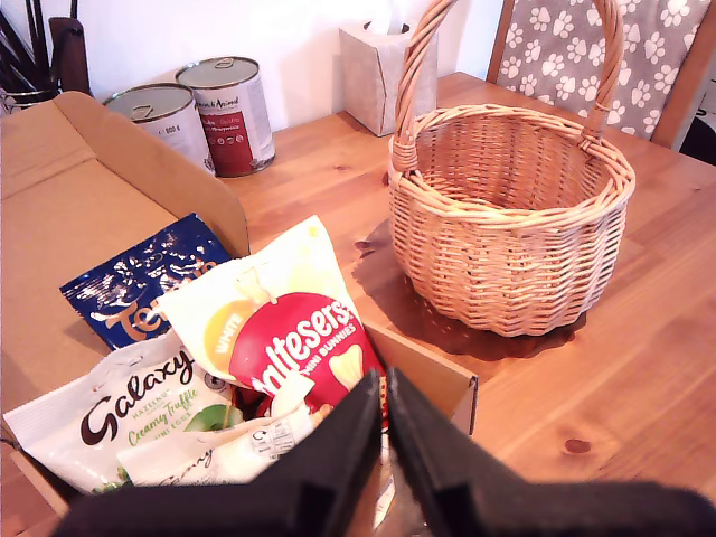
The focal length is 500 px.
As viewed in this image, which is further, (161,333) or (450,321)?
(450,321)

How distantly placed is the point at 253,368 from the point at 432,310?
180mm

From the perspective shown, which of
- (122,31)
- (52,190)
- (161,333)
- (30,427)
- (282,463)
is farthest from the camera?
(122,31)

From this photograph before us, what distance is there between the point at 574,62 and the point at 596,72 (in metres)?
0.039

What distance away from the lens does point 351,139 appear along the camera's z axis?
2.353ft

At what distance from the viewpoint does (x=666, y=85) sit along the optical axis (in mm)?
625

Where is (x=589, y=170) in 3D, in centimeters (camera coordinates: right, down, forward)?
(18.4, -8.6, 42.0)

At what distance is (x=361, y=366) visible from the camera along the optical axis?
342 millimetres

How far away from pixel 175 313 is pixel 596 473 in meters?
0.290

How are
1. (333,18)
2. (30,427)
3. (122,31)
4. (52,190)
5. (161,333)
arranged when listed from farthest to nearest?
(333,18)
(122,31)
(52,190)
(161,333)
(30,427)

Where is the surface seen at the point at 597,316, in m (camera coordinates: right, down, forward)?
(0.198, 0.035, 0.433)

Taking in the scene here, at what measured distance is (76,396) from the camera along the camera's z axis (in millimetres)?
303

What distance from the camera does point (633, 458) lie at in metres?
0.335

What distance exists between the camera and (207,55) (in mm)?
648

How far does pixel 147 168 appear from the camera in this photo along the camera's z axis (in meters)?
0.423

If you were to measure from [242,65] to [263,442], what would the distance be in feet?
1.659

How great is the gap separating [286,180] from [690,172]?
0.482 meters

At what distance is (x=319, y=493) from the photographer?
2.60 inches

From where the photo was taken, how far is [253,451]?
275mm

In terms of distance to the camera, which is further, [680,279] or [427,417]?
[680,279]

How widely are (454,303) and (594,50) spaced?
498 mm

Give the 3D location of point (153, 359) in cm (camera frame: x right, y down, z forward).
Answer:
(-13.8, 5.5, 33.0)

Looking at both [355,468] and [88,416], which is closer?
[355,468]
